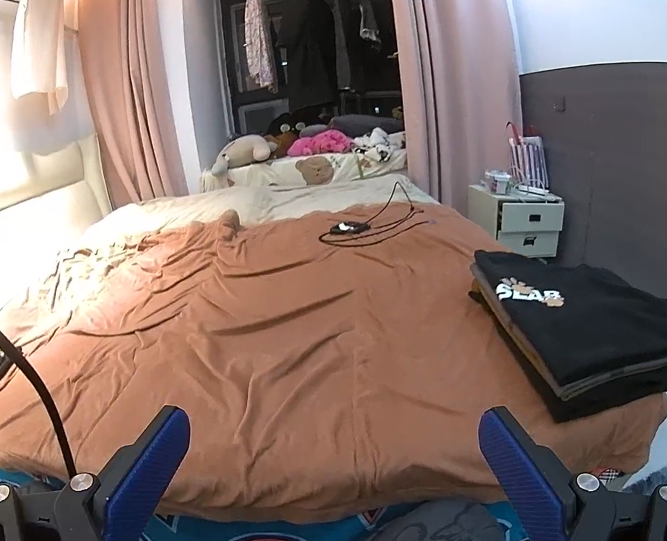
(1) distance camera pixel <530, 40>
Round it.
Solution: roughly 1.6 metres
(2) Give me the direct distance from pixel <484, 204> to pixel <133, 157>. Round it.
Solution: roughly 2.1 metres
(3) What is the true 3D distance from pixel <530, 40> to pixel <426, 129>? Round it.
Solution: roughly 0.9 metres
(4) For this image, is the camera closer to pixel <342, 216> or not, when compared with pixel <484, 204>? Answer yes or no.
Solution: yes
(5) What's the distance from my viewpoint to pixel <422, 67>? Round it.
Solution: roughly 1.8 metres
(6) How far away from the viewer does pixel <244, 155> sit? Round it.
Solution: roughly 2.1 metres
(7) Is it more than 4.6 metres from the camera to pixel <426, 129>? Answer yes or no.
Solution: no
